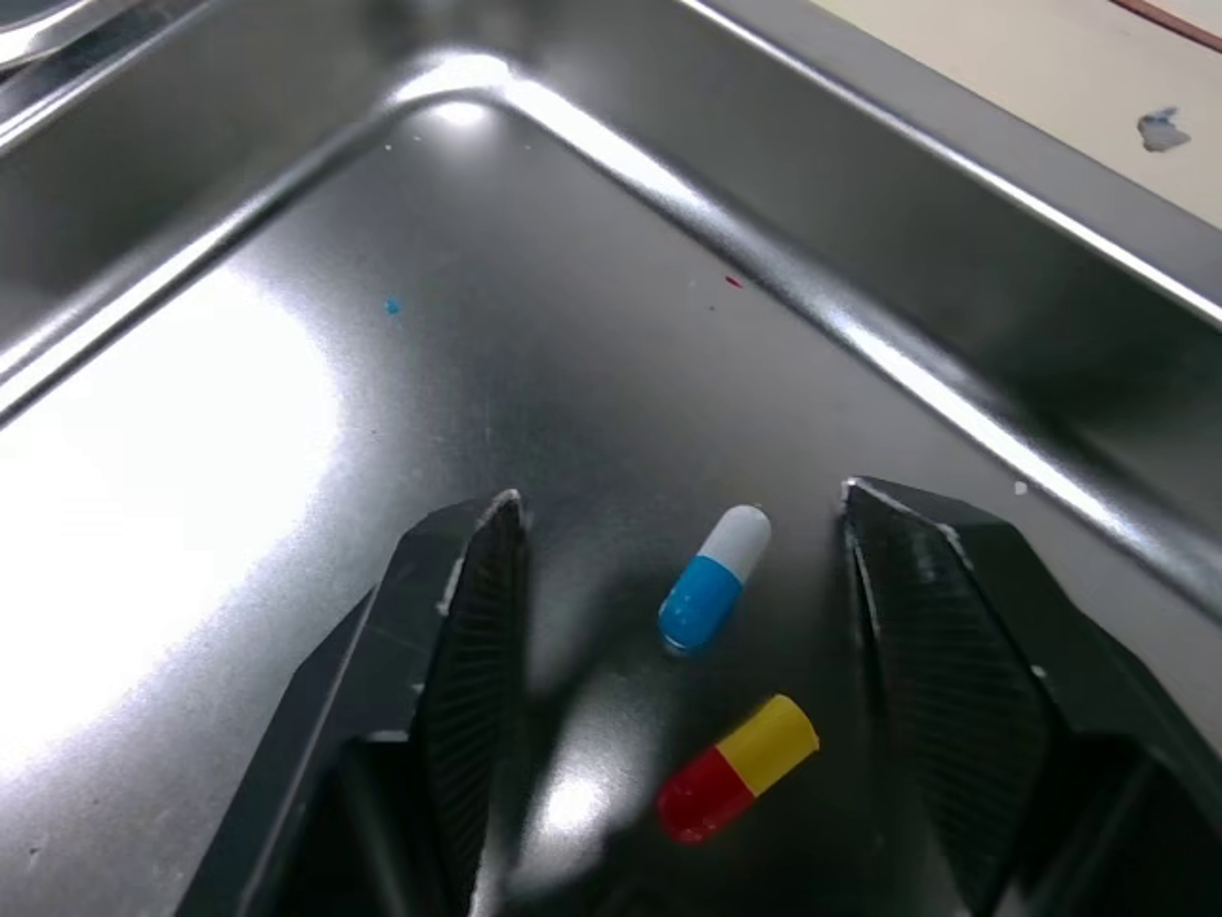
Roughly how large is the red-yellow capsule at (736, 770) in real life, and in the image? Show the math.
True size ~ 2.2 cm
Edge pixels: (665, 828), (805, 716)
Apparent size = sqrt((805 - 665)**2 + (828 - 716)**2) = 179 px
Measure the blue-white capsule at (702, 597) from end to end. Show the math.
True size ~ 2.3 cm
Edge pixels: (670, 646), (761, 510)
Apparent size = sqrt((761 - 670)**2 + (646 - 510)**2) = 164 px
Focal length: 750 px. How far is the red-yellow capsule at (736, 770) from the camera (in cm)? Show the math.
Distance from the camera = focal length * true size / apparent size = 750 * 2.2 / 179 = 9.2 cm
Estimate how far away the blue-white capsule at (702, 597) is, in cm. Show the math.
Distance from the camera = focal length * true size / apparent size = 750 * 2.3 / 164 = 10.5 cm
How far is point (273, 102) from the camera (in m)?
0.13
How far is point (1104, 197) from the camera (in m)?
0.10
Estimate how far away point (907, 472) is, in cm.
10.6
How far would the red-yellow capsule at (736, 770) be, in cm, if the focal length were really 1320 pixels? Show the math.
Distance from the camera = focal length * true size / apparent size = 1320 * 2.2 / 179 = 16.2 cm
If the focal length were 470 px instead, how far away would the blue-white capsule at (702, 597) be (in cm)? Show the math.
Distance from the camera = focal length * true size / apparent size = 470 * 2.3 / 164 = 6.6 cm
